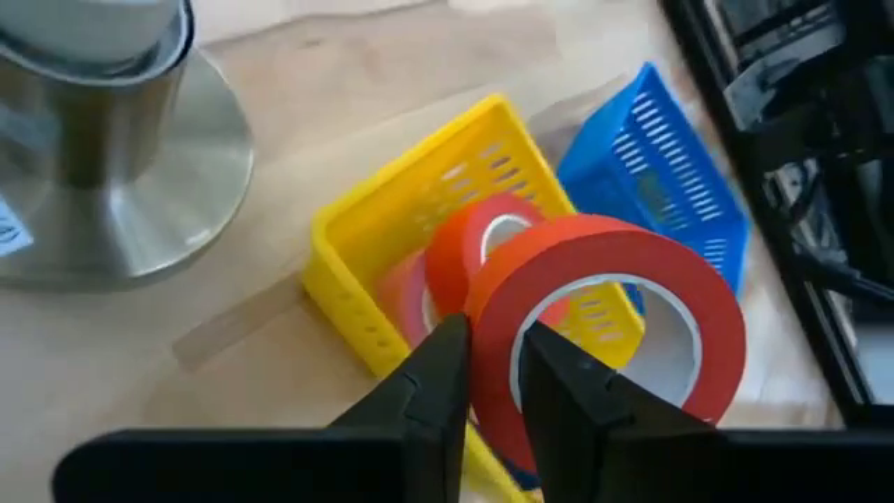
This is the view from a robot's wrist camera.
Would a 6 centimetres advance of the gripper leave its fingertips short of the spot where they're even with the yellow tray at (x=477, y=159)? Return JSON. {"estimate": true}
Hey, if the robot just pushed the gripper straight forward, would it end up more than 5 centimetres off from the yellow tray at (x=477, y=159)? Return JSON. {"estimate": false}
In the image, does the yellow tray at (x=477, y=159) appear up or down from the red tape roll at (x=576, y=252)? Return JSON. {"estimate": "up"}
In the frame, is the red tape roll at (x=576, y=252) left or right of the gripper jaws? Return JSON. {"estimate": "right"}
